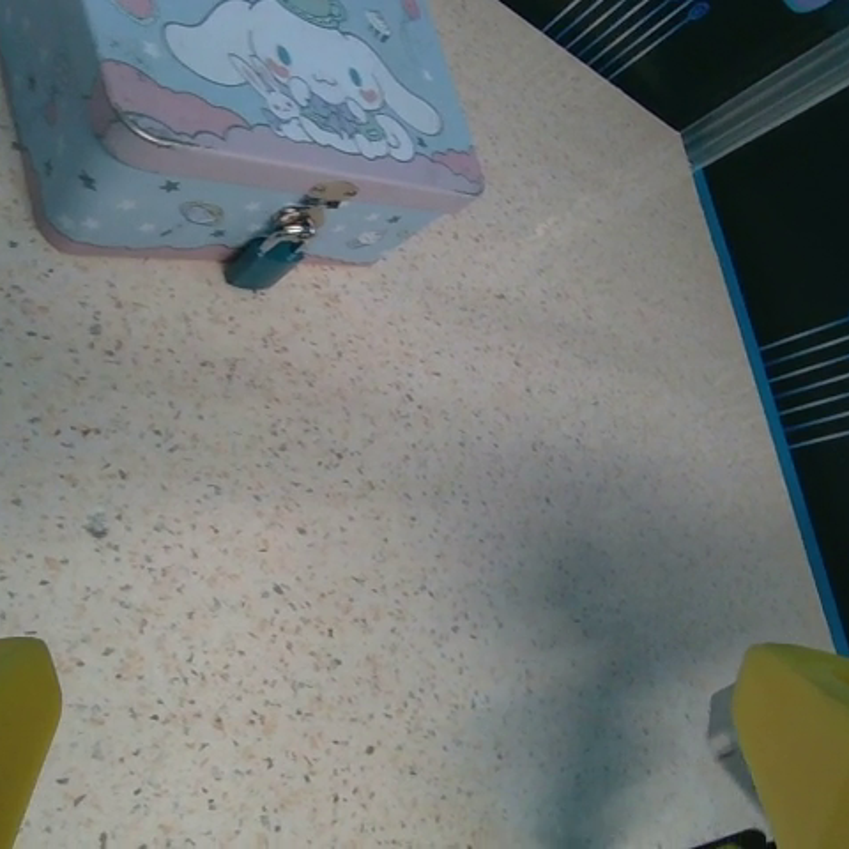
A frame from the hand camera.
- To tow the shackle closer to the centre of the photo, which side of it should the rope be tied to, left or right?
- right
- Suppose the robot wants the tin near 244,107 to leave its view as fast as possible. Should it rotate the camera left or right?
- right
